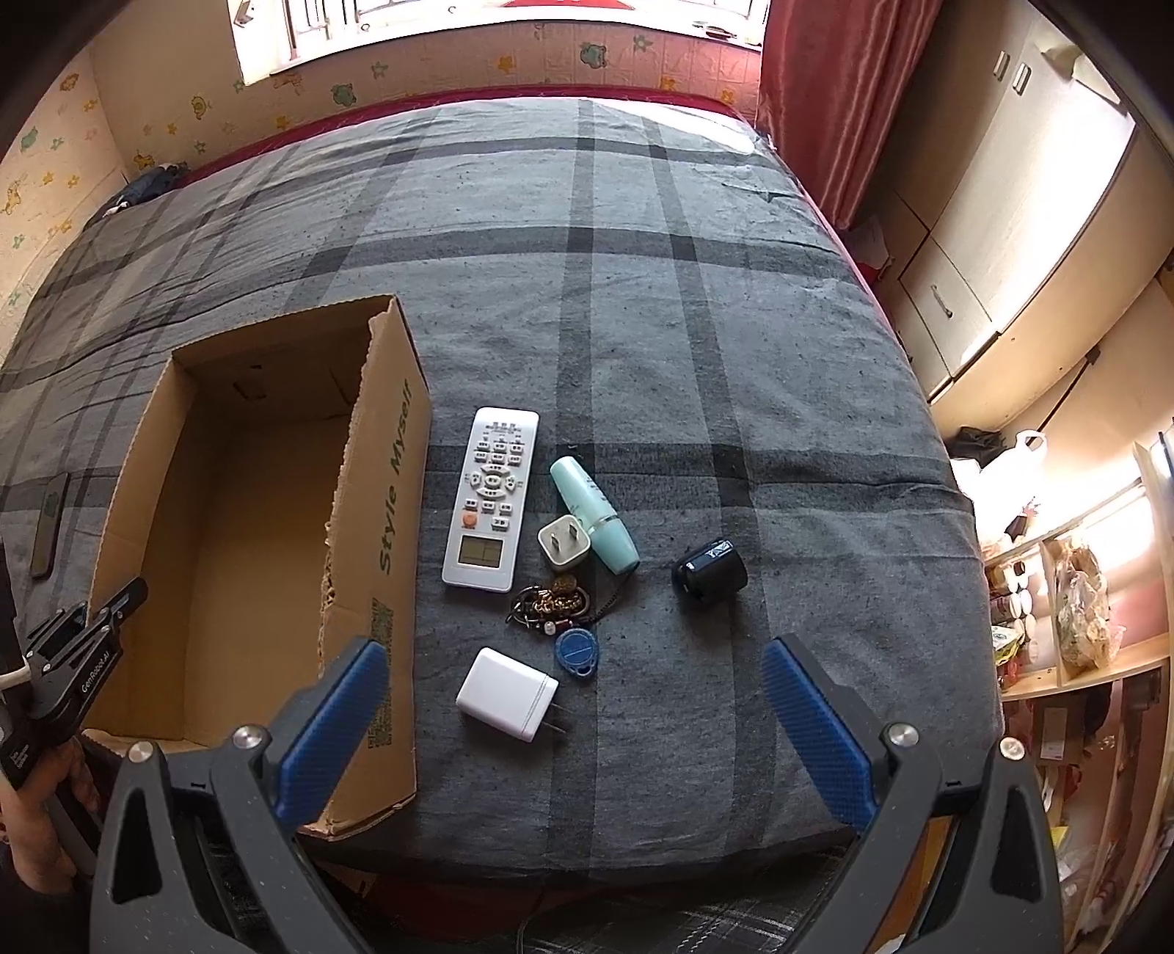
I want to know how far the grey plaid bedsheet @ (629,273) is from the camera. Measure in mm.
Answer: The grey plaid bedsheet @ (629,273) sits about 417 mm away.
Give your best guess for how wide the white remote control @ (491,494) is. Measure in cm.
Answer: 4.7 cm, roughly.
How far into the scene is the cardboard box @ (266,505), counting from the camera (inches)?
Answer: The depth is 11.9 in.
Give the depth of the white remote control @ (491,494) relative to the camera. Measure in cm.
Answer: The white remote control @ (491,494) sits about 29.9 cm away.
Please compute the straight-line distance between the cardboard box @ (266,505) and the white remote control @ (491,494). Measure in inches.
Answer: Approximately 7.6 in.
